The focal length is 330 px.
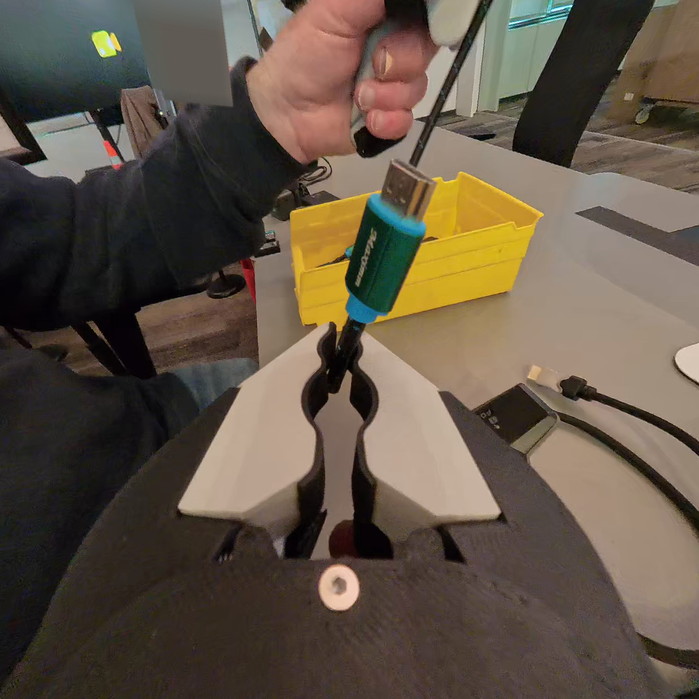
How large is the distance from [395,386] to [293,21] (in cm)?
25.2

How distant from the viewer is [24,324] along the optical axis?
1.061ft

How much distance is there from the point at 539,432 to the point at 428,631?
226 millimetres

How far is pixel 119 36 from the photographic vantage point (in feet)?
8.572

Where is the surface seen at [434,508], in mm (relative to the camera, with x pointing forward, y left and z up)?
(64, -16, -31)

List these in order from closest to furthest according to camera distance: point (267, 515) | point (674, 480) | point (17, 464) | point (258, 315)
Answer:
point (267, 515), point (17, 464), point (674, 480), point (258, 315)

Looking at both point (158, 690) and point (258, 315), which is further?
point (258, 315)

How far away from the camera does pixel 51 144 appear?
384.4cm

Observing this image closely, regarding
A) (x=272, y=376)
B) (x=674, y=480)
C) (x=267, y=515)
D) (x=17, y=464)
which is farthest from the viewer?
(x=674, y=480)

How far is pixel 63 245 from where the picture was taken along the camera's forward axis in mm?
301

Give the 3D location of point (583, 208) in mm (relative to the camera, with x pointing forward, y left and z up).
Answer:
(617, -414, 247)

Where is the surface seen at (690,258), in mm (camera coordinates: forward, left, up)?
(462, -448, 118)

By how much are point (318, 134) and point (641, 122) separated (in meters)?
4.426

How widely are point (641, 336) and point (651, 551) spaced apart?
0.772 ft

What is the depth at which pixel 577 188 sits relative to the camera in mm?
687

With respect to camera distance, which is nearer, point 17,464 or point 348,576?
point 348,576

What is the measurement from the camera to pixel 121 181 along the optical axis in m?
0.304

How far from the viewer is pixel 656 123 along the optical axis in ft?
10.287

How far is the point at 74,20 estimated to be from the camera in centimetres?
250.3

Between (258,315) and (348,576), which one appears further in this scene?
(258,315)

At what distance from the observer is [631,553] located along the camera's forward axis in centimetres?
22.6

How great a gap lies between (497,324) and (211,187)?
34.4 centimetres

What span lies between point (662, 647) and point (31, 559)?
0.343 meters
